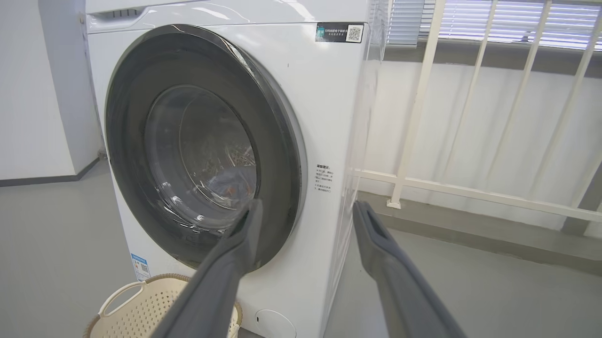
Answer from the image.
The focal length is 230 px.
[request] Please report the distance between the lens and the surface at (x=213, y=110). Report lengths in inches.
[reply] 18.6 inches or so.
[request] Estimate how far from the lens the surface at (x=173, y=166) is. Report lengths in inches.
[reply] About 21.1 inches.
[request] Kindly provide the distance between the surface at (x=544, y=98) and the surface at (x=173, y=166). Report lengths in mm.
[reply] Roughly 1279 millimeters in a straight line.
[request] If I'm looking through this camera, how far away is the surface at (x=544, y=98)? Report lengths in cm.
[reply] Its depth is about 82.6 centimeters.
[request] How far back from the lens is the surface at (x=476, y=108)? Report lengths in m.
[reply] Estimated at 0.910 meters.
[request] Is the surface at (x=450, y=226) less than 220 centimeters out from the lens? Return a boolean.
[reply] true
